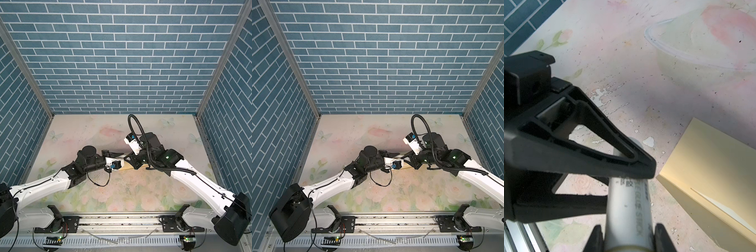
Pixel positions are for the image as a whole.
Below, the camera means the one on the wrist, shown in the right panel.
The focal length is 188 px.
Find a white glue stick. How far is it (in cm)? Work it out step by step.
Pixel: (632, 212)
Edges: (604, 231), (653, 231)
Size in pixels = 653 - 604 = 49 px
Actual size ≈ 2.2 cm
Distance from the camera = focal length · actual size / size in pixels = 188 · 2.2 / 49 = 8.4 cm
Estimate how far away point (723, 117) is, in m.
0.320
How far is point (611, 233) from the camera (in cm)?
8.7
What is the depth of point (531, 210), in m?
0.115
